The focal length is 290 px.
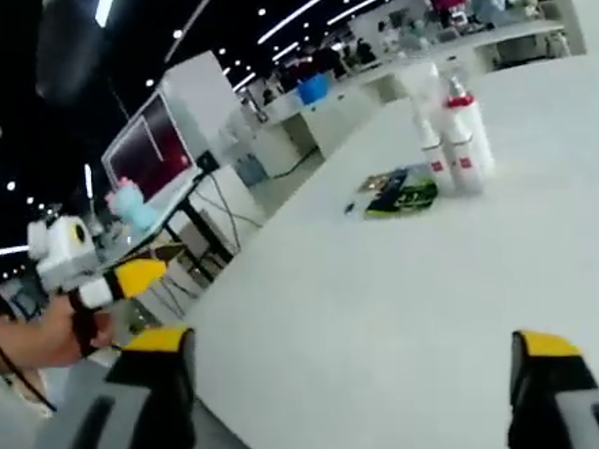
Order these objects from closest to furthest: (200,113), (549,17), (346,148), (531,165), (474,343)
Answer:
(474,343) < (531,165) < (346,148) < (549,17) < (200,113)

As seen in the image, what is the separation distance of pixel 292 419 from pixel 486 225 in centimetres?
30.2

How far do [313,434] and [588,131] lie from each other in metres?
0.566

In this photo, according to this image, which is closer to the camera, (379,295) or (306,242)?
(379,295)

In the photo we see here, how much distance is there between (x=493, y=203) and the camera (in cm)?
30.1

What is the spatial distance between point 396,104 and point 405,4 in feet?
16.444

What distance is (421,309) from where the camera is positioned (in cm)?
25.4

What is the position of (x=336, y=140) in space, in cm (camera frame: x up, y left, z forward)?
(92.9, -40.2, 304.8)

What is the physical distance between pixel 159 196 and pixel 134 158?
0.536 feet

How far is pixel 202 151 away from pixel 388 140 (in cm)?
442.0

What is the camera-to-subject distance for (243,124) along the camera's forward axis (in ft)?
13.021

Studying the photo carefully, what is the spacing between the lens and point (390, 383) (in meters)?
0.210

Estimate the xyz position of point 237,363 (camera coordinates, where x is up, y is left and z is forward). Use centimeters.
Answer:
(-18.1, 8.7, 33.5)

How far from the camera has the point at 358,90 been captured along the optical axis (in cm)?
255.5

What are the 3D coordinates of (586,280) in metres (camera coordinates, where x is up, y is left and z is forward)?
(-0.057, -0.242, 0.148)

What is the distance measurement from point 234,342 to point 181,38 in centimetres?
447.8

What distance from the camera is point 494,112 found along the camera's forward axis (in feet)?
1.620

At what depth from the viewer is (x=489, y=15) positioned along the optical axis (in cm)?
240.4

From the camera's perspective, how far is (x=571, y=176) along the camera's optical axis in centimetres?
23.6

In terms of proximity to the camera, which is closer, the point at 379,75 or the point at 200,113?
the point at 379,75

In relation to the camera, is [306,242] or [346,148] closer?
[306,242]

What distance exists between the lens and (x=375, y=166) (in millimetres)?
600

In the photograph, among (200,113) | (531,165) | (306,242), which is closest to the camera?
(531,165)
